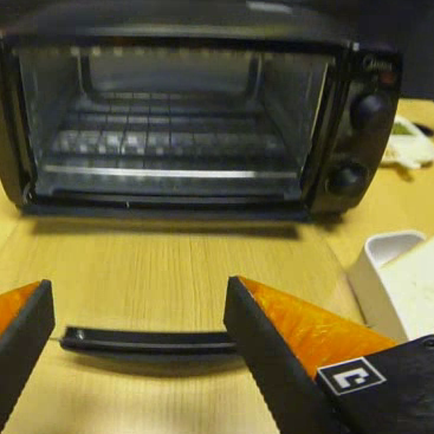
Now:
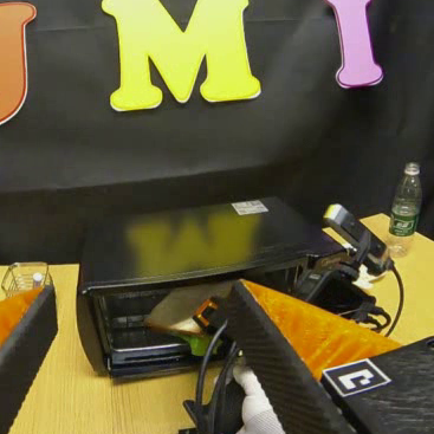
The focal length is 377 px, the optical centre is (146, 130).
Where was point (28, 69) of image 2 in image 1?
out of view
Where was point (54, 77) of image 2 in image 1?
out of view
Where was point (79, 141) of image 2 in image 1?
out of view
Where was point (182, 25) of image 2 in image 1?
out of view
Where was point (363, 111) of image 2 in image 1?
out of view
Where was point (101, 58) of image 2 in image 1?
out of view
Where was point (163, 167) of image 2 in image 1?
out of view
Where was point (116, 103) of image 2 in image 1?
out of view
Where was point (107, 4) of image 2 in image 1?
out of view
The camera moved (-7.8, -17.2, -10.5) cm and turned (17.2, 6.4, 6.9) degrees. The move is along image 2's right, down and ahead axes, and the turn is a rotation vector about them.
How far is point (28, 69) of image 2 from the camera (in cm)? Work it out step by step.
Match in image 1: out of view, so can't triangulate
Estimated depth ≈ 72.6 cm
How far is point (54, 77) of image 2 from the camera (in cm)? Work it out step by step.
Match in image 1: out of view, so can't triangulate
Estimated depth ≈ 73.4 cm
